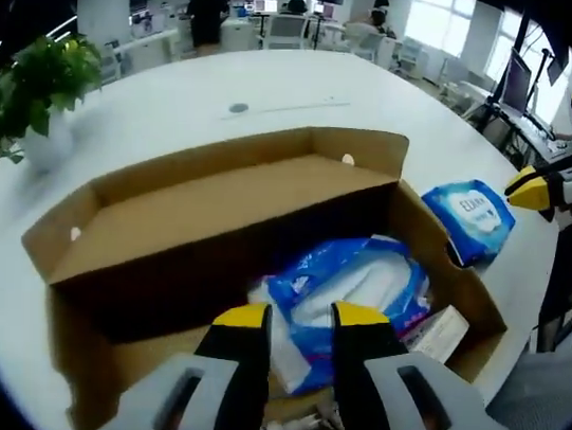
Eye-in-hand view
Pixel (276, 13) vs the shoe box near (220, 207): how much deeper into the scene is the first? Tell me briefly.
Looks like 152.5 centimetres.
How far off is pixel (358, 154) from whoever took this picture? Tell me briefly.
It's about 20.9 centimetres away.
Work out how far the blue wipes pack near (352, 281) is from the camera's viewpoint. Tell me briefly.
The depth is 14.6 centimetres.
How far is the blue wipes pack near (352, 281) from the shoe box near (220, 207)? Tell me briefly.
Somewhere around 10.8 centimetres.
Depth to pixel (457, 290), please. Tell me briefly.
12.2 centimetres.
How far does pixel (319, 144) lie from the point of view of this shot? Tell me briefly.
27.1 centimetres, roughly.
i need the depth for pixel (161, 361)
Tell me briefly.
Roughly 13.8 centimetres from the viewpoint.
